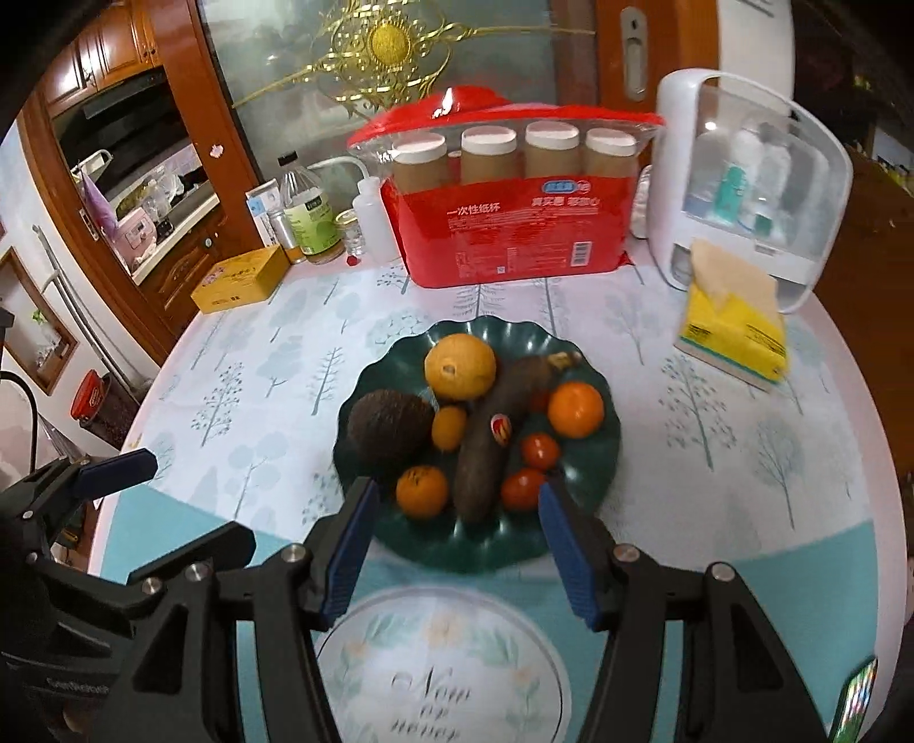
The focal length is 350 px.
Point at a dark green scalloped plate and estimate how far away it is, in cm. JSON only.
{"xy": [606, 458], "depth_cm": 25.0}
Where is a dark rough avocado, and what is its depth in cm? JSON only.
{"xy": [392, 429], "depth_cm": 26.0}
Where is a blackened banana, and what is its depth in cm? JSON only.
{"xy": [494, 446], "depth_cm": 25.5}
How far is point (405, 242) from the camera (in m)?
0.374
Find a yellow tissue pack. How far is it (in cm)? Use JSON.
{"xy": [734, 326], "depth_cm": 26.4}
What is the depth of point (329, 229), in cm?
48.3
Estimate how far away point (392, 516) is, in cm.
25.8
